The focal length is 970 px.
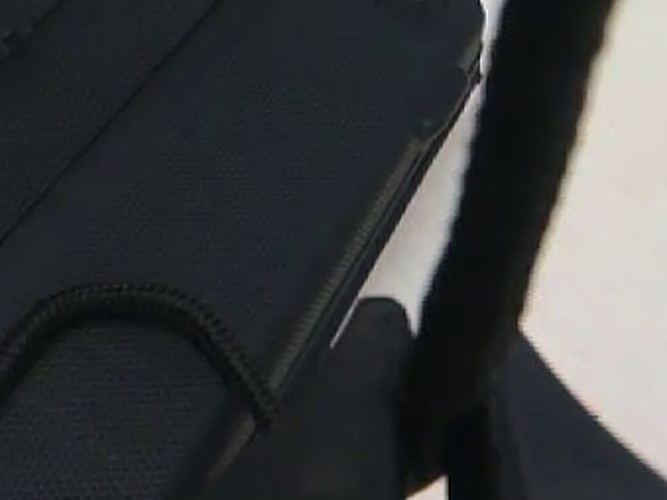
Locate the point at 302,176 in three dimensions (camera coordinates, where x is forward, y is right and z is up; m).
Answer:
(0.264, -0.009, 0.020)

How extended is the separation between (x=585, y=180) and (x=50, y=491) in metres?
0.21

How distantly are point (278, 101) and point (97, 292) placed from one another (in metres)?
0.08

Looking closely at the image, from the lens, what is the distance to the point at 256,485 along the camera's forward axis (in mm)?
77

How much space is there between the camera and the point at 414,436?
0.10 metres

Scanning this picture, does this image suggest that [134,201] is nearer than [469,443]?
No

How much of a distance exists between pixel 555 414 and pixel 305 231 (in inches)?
6.79

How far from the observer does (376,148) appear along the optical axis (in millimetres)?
272

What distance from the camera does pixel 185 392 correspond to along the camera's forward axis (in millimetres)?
233

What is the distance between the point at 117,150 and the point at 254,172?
0.120ft

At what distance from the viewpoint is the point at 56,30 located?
27.9 cm

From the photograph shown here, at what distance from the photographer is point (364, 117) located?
277 millimetres

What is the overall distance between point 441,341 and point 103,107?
0.632 ft

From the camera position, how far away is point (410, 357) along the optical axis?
0.323 feet

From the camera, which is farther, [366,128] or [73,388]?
[366,128]

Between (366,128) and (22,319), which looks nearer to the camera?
(22,319)

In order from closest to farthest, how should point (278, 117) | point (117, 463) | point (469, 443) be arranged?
point (469, 443)
point (117, 463)
point (278, 117)

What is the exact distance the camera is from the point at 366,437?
3.31 inches

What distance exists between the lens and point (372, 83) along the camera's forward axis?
284mm

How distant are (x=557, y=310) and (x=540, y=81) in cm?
25.5

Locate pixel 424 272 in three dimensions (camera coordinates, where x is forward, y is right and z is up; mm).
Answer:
(326, 30, -8)

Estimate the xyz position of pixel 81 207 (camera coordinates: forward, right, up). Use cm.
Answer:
(25.1, -6.3, 1.1)

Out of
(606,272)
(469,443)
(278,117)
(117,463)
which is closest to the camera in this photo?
(469,443)
